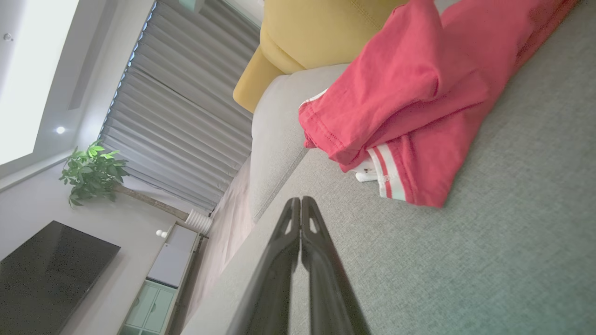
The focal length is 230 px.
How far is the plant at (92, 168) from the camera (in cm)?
295.8
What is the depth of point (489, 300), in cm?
11.5
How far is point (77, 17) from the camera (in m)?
2.136
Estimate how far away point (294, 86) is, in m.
1.050
